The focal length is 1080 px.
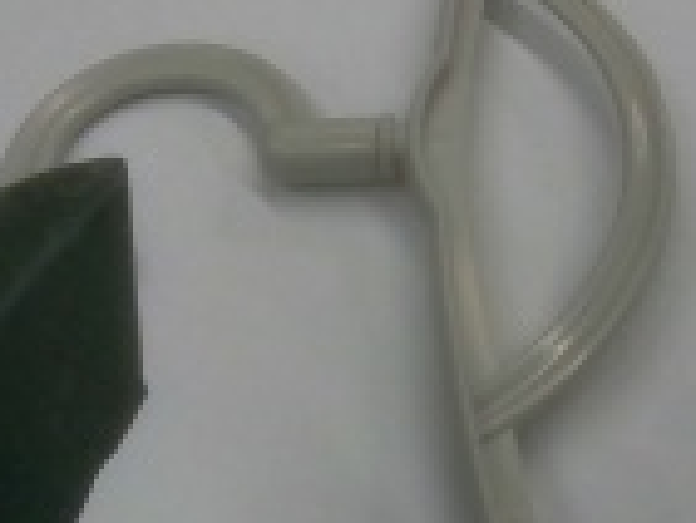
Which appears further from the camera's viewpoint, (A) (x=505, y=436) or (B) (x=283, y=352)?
(B) (x=283, y=352)

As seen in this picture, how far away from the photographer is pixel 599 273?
0.659 feet

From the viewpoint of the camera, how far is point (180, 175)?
22.6 cm

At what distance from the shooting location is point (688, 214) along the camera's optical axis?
0.213 m

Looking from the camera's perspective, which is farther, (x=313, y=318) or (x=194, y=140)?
(x=194, y=140)

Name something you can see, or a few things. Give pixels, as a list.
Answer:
- hanger (456, 115)

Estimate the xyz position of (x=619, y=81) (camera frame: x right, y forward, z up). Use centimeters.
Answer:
(5.8, 22.4, 3.9)

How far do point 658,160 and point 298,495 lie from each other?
9.6 cm

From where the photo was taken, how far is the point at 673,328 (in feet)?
0.656

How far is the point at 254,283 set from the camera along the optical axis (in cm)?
21.1

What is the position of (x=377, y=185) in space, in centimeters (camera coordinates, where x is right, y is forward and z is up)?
(0.6, 22.0, 1.6)

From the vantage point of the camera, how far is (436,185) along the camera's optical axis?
21.2 centimetres

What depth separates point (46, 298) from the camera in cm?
8.3

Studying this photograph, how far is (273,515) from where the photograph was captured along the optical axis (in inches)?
7.33

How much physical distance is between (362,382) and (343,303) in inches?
0.67

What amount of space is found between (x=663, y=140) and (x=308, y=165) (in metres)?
0.072

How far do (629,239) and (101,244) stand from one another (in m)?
0.134

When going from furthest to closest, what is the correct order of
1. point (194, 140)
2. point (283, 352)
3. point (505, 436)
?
point (194, 140) > point (283, 352) > point (505, 436)
